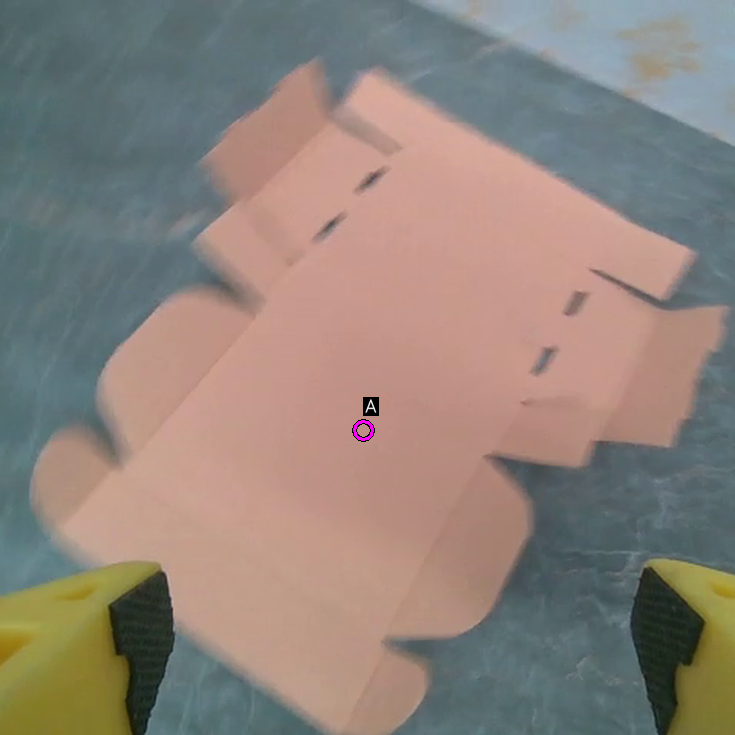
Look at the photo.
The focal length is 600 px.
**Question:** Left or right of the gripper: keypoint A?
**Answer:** left

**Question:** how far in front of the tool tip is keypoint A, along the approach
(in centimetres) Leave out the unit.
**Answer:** 18.6

